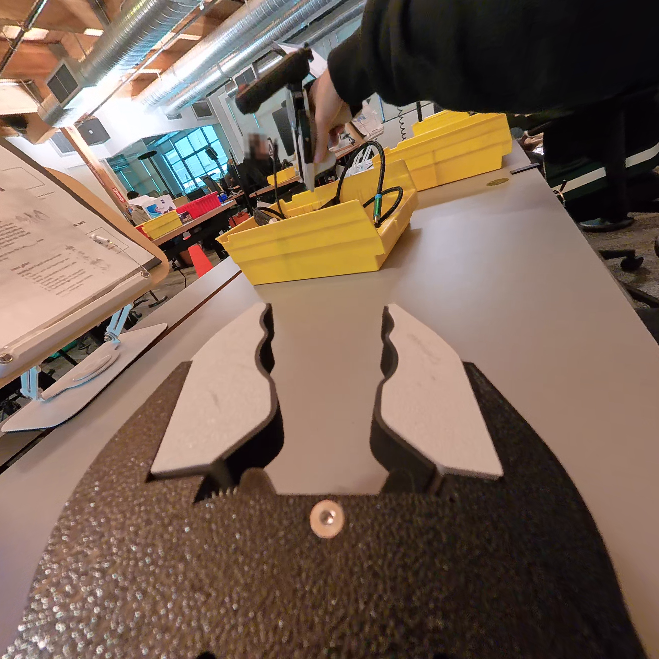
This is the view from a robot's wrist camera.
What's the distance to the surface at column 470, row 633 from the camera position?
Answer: 3.8cm from the camera.
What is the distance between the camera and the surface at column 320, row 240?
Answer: The camera is 39.7cm from the surface at column 320, row 240.
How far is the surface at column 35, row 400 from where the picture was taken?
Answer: Around 41.3cm.
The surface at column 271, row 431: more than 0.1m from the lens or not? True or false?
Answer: false
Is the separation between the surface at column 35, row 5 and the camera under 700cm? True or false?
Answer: true
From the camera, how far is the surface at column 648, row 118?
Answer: Roughly 69.4cm from the viewpoint.
